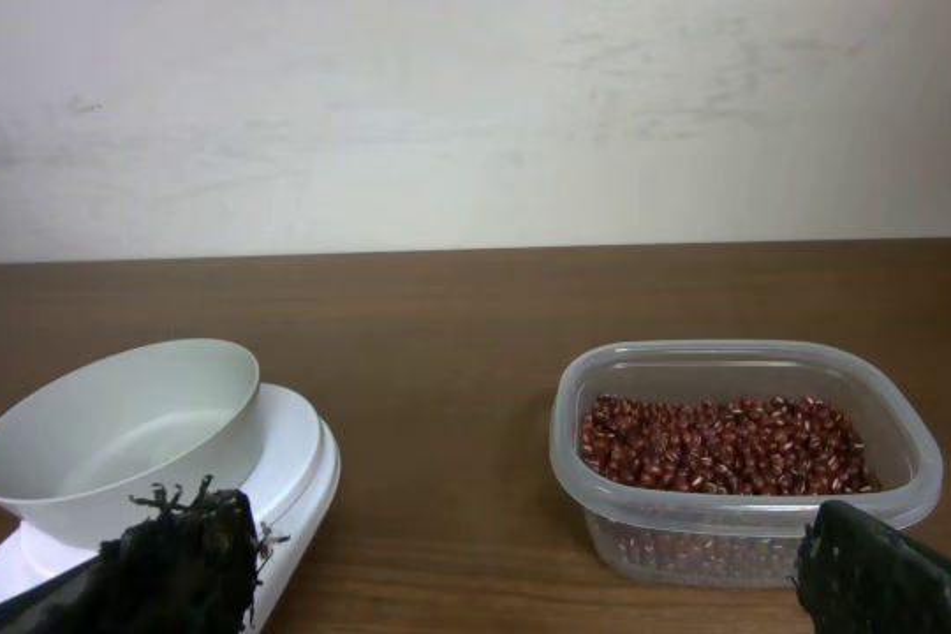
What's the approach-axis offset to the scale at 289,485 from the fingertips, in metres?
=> 0.156 metres.
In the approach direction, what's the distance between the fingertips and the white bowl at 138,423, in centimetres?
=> 19.5 centimetres.
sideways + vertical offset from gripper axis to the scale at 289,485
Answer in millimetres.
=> Left 128 millimetres, then down 128 millimetres.
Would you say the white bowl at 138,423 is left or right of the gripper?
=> Left.
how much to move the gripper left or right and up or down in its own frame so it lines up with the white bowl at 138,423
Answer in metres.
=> Left 0.229 metres, then down 0.118 metres.
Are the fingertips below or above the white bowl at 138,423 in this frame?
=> Below.
